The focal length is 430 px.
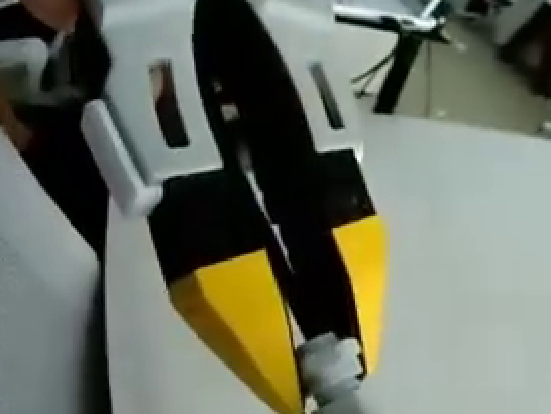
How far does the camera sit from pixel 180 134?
0.11 meters

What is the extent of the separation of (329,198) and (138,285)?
23.3cm

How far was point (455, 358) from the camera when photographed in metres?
0.31

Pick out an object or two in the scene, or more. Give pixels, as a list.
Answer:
- cable gland [334,402]

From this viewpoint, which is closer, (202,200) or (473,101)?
(202,200)

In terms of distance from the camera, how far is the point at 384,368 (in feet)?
0.98

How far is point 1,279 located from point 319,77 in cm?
21.7

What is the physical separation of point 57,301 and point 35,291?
2.4cm

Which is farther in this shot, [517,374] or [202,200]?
[517,374]

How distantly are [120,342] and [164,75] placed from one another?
225 millimetres

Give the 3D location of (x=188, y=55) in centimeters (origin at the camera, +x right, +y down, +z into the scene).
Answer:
(-2.5, -4.2, 11.1)

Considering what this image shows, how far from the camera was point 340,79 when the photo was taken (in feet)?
0.45

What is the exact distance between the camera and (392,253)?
15.18 inches

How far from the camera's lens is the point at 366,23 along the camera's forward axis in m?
0.45

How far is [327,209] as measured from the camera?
122mm

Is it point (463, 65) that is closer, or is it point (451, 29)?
point (463, 65)

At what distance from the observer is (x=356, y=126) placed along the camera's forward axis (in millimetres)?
134

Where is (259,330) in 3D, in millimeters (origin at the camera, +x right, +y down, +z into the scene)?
(-4, 30, 102)
